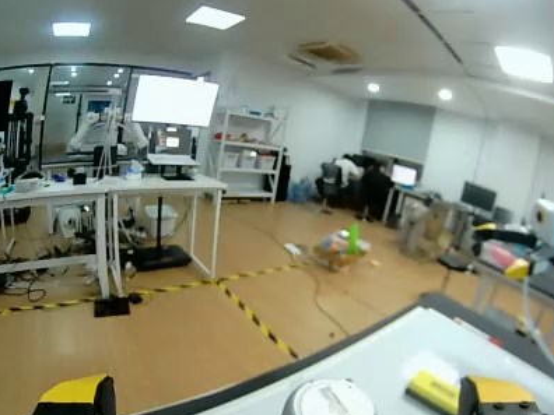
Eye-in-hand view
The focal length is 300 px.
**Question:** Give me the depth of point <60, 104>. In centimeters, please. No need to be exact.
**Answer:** 406cm

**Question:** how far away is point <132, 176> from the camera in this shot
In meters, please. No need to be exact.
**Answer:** 1.79m

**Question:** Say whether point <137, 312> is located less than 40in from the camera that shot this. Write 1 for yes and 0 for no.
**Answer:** 0

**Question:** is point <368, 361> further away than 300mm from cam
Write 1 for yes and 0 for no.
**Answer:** 1

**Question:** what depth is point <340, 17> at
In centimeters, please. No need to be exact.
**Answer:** 270cm

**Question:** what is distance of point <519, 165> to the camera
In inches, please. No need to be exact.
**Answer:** 136in

